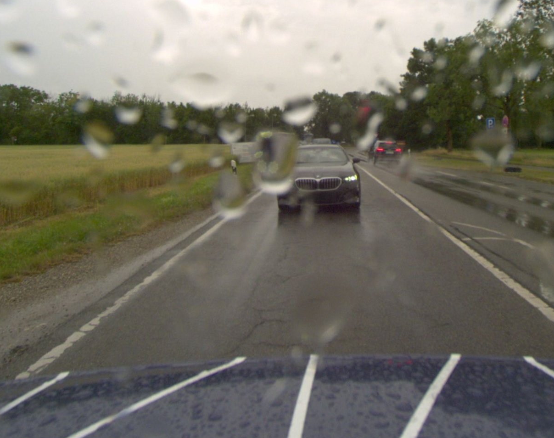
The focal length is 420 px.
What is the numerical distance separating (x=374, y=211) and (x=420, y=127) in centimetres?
5275

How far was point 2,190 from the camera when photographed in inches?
415

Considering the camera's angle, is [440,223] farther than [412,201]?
No

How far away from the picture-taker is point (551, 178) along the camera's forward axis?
1821 centimetres

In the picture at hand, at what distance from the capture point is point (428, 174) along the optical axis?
19.7m

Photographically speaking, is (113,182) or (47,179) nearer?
(47,179)

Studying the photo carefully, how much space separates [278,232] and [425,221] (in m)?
2.98

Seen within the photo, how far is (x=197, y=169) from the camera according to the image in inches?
938

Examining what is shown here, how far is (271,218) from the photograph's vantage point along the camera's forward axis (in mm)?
9437

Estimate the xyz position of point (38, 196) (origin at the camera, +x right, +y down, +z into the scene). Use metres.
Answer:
(-5.87, -0.64, 11.09)

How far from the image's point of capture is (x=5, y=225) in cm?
1032

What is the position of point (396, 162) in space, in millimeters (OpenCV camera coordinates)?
(7830, -3631, 26169)

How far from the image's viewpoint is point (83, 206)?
1306 cm

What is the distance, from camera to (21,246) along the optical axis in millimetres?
7701

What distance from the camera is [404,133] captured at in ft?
195

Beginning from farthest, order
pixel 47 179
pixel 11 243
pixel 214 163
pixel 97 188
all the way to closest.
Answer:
pixel 214 163, pixel 97 188, pixel 47 179, pixel 11 243

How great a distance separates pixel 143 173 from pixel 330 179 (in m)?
11.0

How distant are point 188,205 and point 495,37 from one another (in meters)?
37.8

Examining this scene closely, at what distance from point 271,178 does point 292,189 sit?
10084 mm

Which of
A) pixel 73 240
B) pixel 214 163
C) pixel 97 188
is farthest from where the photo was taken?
pixel 214 163

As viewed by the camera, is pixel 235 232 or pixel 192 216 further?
pixel 192 216

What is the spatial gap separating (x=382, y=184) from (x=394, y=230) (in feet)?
25.3

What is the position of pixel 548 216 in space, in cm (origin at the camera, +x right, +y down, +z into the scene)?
(595, -4, 872)
